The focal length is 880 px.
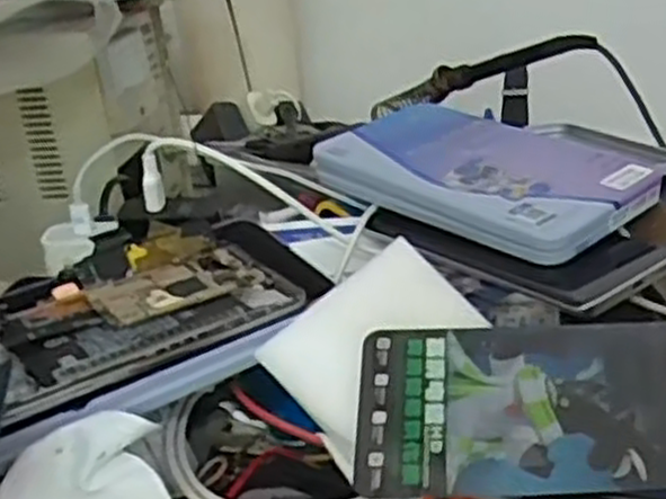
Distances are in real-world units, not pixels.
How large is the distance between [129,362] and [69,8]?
0.272 m

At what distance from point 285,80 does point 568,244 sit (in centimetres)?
48.6

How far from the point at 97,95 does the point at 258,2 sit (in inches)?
11.51

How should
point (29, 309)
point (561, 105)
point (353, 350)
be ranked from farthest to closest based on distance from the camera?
1. point (561, 105)
2. point (29, 309)
3. point (353, 350)

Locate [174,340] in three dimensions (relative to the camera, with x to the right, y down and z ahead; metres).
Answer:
(-0.063, 0.037, 0.368)

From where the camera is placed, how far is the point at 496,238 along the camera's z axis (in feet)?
1.399

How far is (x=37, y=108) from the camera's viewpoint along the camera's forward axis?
557mm

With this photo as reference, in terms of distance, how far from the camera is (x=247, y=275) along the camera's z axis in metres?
0.415

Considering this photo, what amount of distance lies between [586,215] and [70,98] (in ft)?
1.042

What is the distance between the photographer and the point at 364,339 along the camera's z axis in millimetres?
364

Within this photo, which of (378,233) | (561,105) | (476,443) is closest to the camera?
(476,443)

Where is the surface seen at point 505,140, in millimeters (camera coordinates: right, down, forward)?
(103, -66, 515)

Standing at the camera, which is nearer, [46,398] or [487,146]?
[46,398]

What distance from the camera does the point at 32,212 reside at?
1.923ft

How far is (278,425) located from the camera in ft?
1.233

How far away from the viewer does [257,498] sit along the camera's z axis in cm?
38.3

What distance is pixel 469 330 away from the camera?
35.8 cm

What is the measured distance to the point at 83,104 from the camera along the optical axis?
21.71 inches

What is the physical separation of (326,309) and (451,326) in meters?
0.055

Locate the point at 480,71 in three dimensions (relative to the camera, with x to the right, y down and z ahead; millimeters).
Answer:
(117, -142, 685)

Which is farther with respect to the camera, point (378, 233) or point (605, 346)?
point (378, 233)

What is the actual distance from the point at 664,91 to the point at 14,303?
2.523 ft
